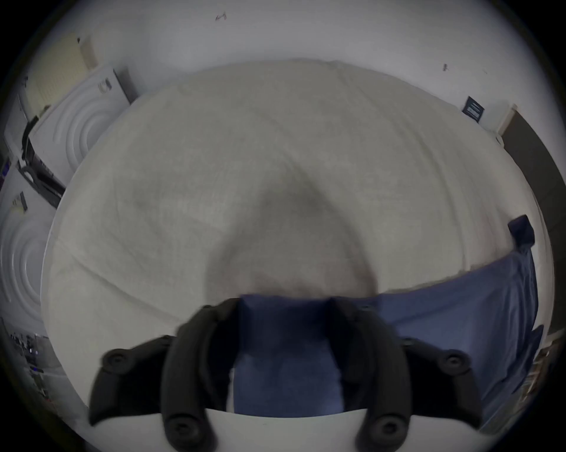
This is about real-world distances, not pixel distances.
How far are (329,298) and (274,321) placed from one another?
0.04 metres

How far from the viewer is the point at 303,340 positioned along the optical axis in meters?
0.10

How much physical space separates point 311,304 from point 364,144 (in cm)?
17.7

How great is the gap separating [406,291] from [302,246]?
9.2 cm

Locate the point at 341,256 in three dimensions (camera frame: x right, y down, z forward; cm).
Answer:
(4.2, 2.1, 11.6)

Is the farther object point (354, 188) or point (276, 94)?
point (276, 94)

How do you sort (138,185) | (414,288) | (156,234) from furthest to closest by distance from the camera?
(138,185) → (156,234) → (414,288)

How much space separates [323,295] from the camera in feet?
0.35

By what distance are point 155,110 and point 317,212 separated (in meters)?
0.50

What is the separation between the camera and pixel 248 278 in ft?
0.37

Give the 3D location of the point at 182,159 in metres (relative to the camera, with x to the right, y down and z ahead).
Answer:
(-0.124, -0.082, 0.171)

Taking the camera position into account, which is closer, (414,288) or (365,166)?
(414,288)

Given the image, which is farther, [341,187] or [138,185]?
[138,185]

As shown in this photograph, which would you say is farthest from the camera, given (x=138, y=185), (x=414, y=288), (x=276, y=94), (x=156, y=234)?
(x=276, y=94)

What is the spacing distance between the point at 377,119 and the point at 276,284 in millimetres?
265

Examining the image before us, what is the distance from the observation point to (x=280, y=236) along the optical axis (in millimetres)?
125

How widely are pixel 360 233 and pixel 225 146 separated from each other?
0.17 metres

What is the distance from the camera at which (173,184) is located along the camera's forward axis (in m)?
0.15

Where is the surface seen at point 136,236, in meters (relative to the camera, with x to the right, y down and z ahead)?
(-0.155, 0.010, 0.132)

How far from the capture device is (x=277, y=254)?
0.12 metres

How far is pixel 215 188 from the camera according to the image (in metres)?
0.15

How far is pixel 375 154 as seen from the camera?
0.523ft

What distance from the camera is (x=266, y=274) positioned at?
4.48 inches
